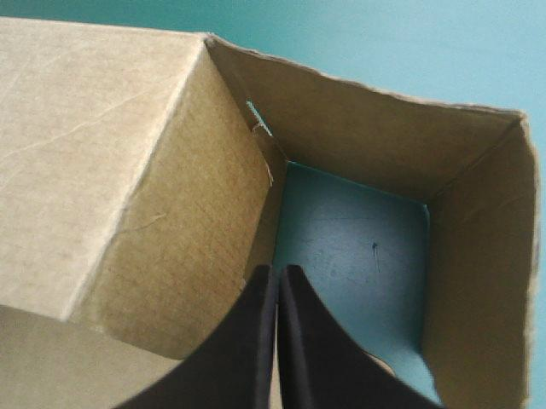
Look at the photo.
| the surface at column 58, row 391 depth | 308 mm. |
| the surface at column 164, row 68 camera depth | 144 mm. |
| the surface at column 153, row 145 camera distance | 134 mm. |
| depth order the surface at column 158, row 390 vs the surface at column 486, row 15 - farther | The surface at column 486, row 15. |
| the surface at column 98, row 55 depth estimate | 150 mm. |
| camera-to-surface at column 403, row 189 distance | 282 mm. |
